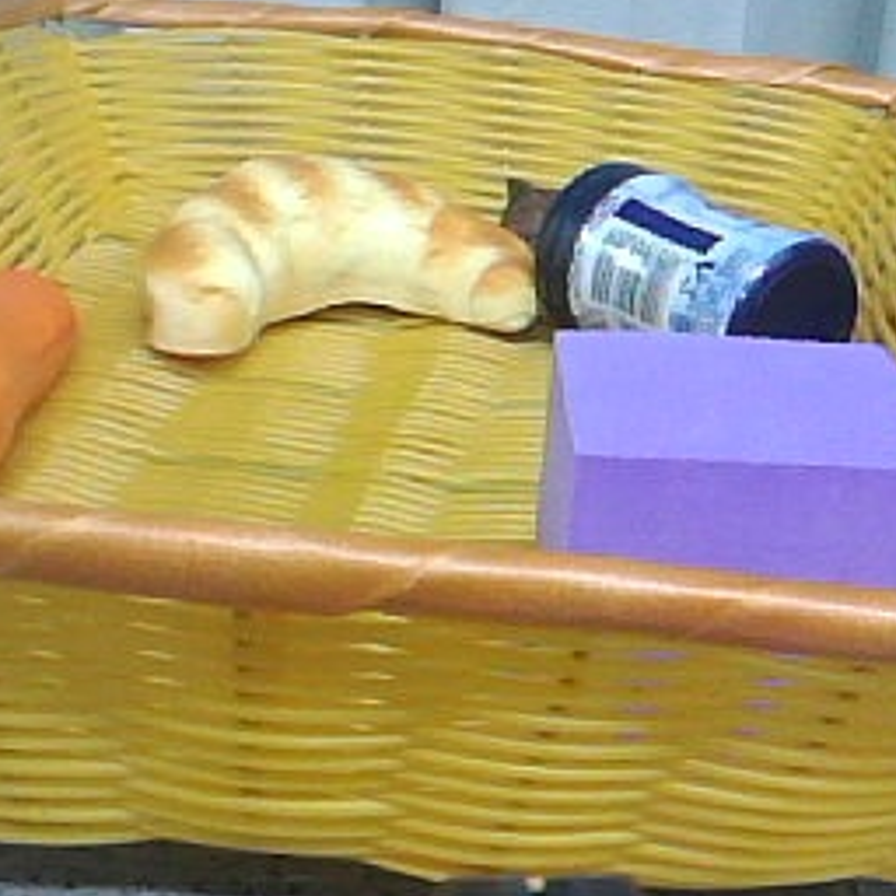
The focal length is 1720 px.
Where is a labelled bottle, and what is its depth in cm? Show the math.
Position in the image: (635, 253)
Endpoints: (532, 240), (850, 258)
Apparent span = √((850 - 532)² + (258 - 240)²) = 319 px
Real span ≈ 8.7 cm
Distance from the camera = focal length · real span / apparent span = 1720 · 8.7 / 319 = 46.9 cm
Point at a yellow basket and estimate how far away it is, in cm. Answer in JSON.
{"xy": [246, 607], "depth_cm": 21.0}
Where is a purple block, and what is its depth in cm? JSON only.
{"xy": [768, 456], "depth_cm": 26.7}
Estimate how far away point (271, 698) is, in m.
0.23
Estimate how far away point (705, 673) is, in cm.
22.3
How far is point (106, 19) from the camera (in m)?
0.53
